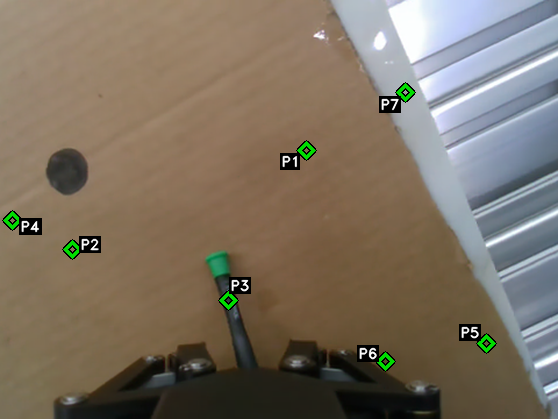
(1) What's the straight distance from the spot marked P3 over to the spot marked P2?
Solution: 8.7 cm
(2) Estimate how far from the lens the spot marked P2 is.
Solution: 26.6 cm
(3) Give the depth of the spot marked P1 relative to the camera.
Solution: 26.9 cm
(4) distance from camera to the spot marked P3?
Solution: 24.6 cm
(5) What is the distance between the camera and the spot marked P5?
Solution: 29.7 cm
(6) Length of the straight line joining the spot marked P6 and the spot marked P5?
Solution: 5.7 cm
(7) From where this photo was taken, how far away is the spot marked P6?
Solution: 29.1 cm
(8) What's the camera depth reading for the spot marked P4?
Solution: 26.1 cm
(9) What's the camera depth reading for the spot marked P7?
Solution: 27.5 cm
